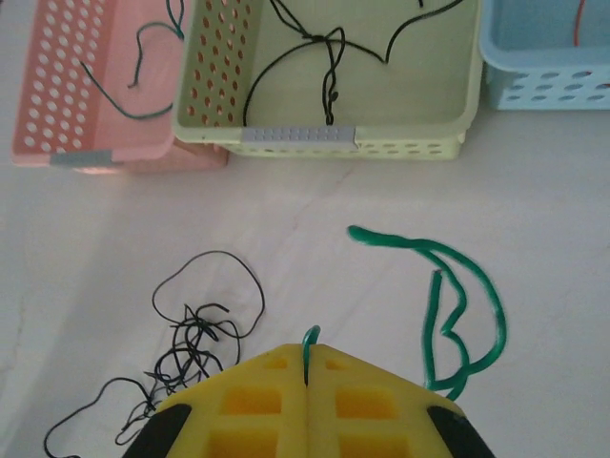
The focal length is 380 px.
Of the two, pixel (500, 77) and pixel (127, 90), which one is farther back?
A) pixel (500, 77)
B) pixel (127, 90)

B) pixel (127, 90)

Which has the larger distance to the camera, pixel (495, 17) or pixel (565, 257)?
A) pixel (495, 17)
B) pixel (565, 257)

B) pixel (565, 257)

Work out how far pixel (45, 208) is from the camera's viewpoint.
A) 698 mm
B) 462 mm

B) 462 mm

depth of pixel (517, 298)
A) 992 mm
B) 246 mm
C) 494 mm

B) 246 mm

Depth estimate for pixel (589, 42), please.
A) 246 mm
B) 44 mm
C) 78 mm
D) 139 mm

A) 246 mm

